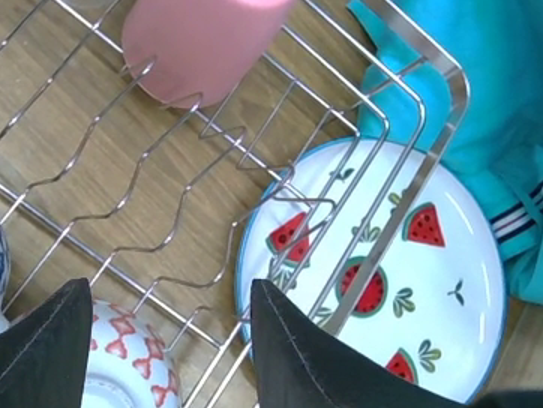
- is the robot hand on the right or left of the pink cup in this shot?
a: left
b: right
- a
- If we drive the gripper forward 7 cm, do the fingertips stop short of the point where they'd be even with the pink cup?
a: No
b: Yes
- b
